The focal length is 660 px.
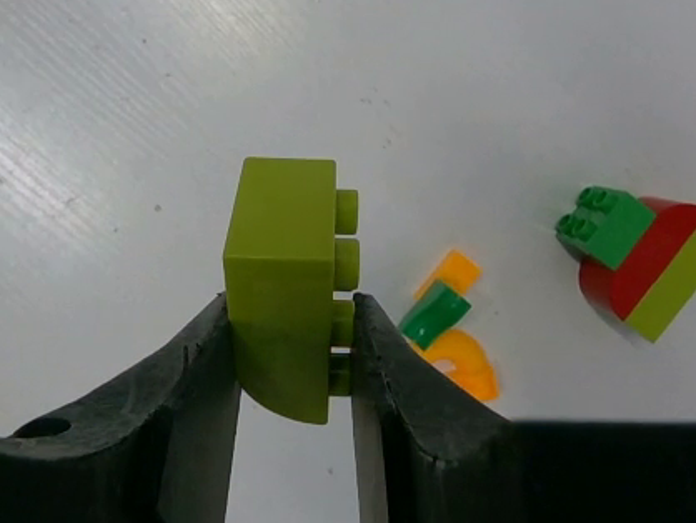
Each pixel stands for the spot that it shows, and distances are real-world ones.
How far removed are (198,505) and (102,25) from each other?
0.253 metres

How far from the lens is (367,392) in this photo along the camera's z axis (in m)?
0.098

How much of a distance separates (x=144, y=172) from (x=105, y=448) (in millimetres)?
254

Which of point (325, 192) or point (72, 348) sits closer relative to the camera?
point (325, 192)

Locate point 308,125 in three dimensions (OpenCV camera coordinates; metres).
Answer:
(-0.018, -0.064, 0.304)

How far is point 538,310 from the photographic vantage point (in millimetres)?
336

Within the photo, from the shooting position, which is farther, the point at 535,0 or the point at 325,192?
the point at 535,0

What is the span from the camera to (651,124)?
32.3 cm

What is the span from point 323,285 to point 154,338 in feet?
0.727

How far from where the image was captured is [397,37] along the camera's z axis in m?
0.300

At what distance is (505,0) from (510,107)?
0.049 metres

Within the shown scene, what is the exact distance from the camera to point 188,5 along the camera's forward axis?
0.287 metres

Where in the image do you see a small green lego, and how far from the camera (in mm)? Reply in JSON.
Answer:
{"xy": [435, 317], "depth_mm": 307}

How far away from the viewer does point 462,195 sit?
31.9 cm

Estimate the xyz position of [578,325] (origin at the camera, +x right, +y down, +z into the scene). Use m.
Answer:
(0.117, 0.032, 0.340)

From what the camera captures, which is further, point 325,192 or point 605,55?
point 605,55

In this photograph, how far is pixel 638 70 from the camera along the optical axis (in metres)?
0.317

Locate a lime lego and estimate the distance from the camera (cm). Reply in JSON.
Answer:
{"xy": [288, 280], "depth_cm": 11.7}

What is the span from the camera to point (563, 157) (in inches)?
12.65
